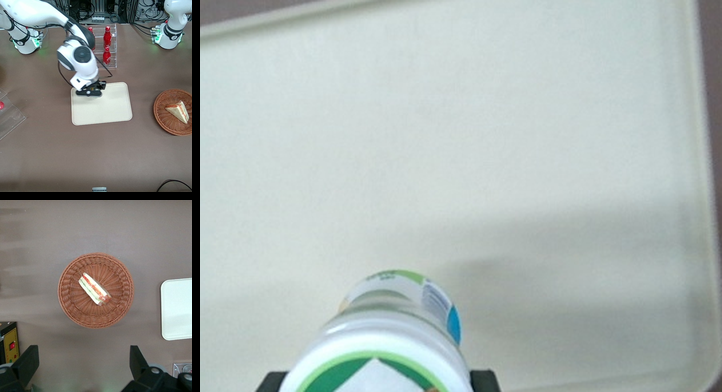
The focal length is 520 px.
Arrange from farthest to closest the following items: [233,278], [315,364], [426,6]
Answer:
[233,278] > [426,6] > [315,364]

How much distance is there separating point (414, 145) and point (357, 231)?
0.065m

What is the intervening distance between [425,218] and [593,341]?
0.431 feet

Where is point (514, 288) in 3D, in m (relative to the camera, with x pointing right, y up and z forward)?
(0.033, -0.058, 0.325)

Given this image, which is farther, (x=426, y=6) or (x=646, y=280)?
(x=646, y=280)

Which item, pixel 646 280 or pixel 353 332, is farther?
pixel 646 280

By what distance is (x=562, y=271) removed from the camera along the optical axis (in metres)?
0.324

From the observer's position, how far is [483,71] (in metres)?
0.308

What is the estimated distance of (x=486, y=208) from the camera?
1.045 ft

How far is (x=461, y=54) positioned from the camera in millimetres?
307

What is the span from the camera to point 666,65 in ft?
1.010

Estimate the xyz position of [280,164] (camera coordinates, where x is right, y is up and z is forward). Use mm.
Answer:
(-113, 20, 315)

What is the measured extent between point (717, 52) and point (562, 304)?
0.171 metres

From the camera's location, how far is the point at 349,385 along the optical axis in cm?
12.9

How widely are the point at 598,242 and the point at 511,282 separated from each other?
2.28 inches

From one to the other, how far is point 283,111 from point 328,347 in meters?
0.216

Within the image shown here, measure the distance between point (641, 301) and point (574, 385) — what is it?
6.9 centimetres

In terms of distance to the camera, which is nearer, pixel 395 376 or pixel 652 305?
pixel 395 376

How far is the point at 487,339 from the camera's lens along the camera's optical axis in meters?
0.329

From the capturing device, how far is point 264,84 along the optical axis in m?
0.308

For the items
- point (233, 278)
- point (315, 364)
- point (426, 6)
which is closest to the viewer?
point (315, 364)

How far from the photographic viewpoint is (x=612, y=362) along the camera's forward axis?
1.086 ft

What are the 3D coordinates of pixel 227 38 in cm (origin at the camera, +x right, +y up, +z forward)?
(-14.3, 9.6, 30.5)
